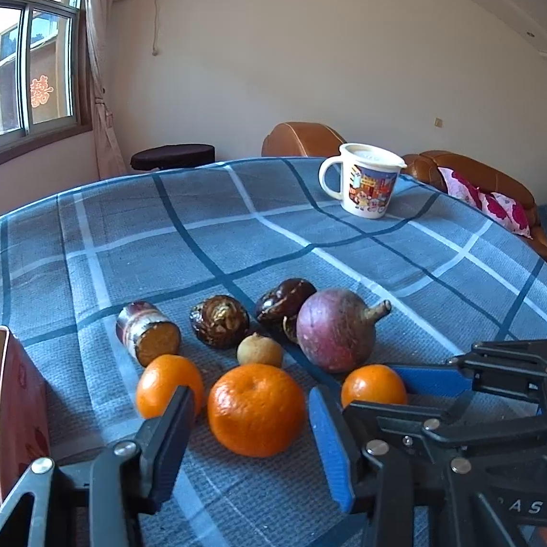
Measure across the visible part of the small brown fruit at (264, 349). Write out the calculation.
Real size ≈ 2.7 cm
Endpoints: (237, 348), (283, 351)
Size in pixels = sqrt((283 - 237)^2 + (351 - 348)^2) = 46 px
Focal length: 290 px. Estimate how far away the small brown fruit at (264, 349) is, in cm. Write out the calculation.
Depth = focal length * real size / size in pixels = 290 * 2.7 / 46 = 17.0 cm
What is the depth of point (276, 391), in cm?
12.6
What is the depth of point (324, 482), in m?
0.126
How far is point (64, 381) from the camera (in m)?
0.162
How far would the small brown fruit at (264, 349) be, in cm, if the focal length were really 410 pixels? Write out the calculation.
Depth = focal length * real size / size in pixels = 410 * 2.7 / 46 = 24.1 cm
